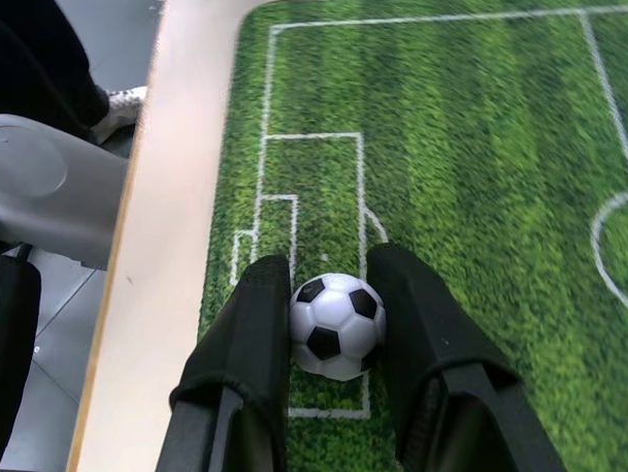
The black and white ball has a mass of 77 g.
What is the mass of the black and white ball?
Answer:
The mass of the black and white ball is 77 g.
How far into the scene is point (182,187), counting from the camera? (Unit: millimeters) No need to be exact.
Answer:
About 120 mm.
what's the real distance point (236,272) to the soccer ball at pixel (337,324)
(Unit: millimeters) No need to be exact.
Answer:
About 40 mm.
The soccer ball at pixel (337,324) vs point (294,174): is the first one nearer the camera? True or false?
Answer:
True.
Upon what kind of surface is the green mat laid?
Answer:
A pale tabletop
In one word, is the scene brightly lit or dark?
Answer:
Bright
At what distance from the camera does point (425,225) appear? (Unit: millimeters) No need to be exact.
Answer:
About 108 mm.
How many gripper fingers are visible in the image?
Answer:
Two gripper fingers
